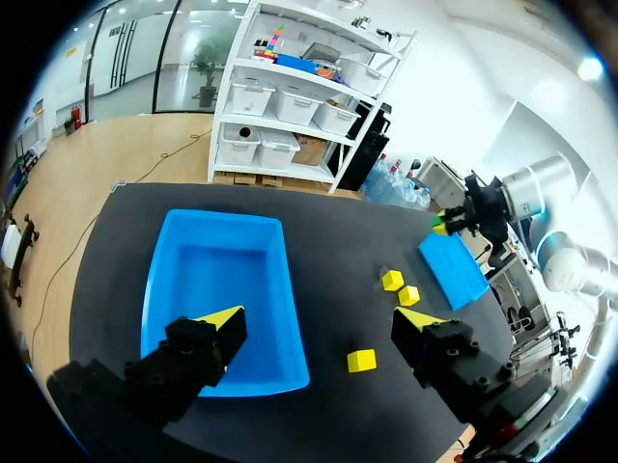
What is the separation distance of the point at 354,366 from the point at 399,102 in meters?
2.61

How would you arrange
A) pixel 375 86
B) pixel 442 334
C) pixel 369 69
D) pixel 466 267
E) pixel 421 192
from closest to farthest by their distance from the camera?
pixel 442 334
pixel 466 267
pixel 369 69
pixel 375 86
pixel 421 192

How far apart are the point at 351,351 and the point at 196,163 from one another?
1.83 meters

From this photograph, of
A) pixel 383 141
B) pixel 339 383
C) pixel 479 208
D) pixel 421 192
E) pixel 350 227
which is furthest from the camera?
pixel 421 192

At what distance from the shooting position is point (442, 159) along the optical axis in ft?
9.03

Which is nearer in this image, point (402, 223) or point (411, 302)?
point (411, 302)

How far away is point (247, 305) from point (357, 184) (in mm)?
1961

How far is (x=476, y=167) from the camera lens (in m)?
2.98

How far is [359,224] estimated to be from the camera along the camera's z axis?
49.4cm

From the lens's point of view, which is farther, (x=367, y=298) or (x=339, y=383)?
(x=367, y=298)

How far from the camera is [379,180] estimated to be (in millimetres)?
1913

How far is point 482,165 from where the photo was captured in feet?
9.37

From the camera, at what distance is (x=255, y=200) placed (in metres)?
0.40

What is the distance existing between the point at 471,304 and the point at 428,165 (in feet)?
9.68

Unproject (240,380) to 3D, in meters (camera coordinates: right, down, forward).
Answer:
(-0.095, 0.177, 0.189)

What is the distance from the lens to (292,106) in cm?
118.2

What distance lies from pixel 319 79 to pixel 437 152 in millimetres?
2473

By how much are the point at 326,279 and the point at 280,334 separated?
14.2cm

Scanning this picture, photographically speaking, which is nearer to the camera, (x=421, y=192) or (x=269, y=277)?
(x=269, y=277)

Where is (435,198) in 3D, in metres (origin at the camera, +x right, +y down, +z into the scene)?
(1.993, -0.645, 3.031)

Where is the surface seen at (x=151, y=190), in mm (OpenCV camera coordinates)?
(-339, -92, 302)

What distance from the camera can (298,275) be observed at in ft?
1.08

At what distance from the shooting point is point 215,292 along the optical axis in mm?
251
